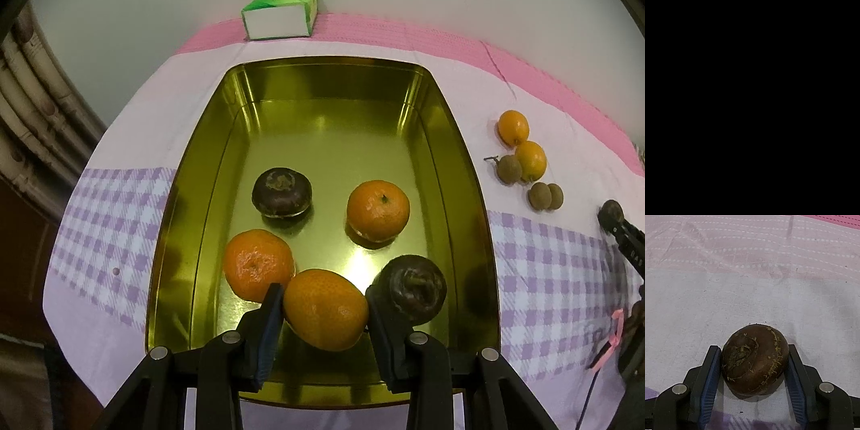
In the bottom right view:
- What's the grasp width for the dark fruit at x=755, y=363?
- roughly 0.041m
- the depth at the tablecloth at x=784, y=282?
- roughly 0.168m
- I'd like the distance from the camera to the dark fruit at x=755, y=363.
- roughly 0.095m
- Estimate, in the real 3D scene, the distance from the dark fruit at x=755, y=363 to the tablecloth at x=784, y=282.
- roughly 0.090m
